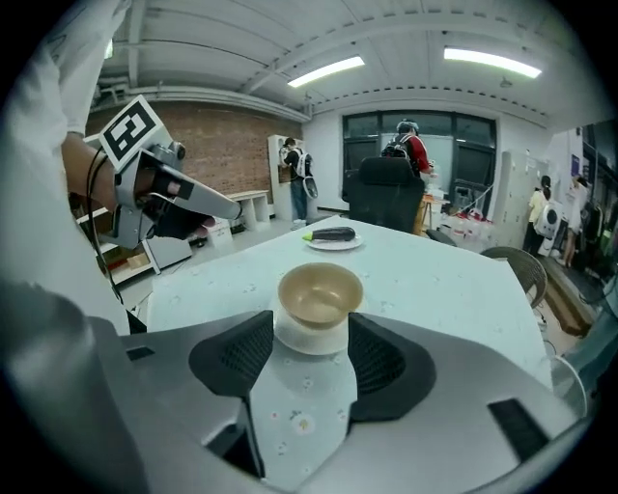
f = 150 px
depth from camera for the white saucer at (312, 334)
Give it in metres.
The white saucer at (312, 334) is at a depth of 0.173 metres.
depth of the bowl at (320, 294)
Give it in metres.
The range from the camera to the bowl at (320, 294) is 0.235 metres.
how far is the bowl at (320, 294) from the white saucer at (312, 334) in real life
Give it in metres.
The white saucer at (312, 334) and the bowl at (320, 294) sit about 0.071 metres from each other.
Is the camera more than 4.9 metres away from pixel (342, 174)?
No
How far away from the viewer does pixel (337, 245) sit? Give it in metres.
The distance from the camera to pixel (337, 245) is 0.419 metres.
For pixel (371, 271) and pixel (275, 205), which is farther from the camera?
In this photo, of pixel (371, 271) and pixel (275, 205), the more distant one is pixel (275, 205).
Find the depth of pixel (282, 208). Give it in metres.
The camera is separated from pixel (282, 208) by 3.268 metres.
Depth-wise, which is further back, pixel (255, 134) or pixel (357, 247)?
Of pixel (255, 134) and pixel (357, 247), the camera is farther from pixel (255, 134).
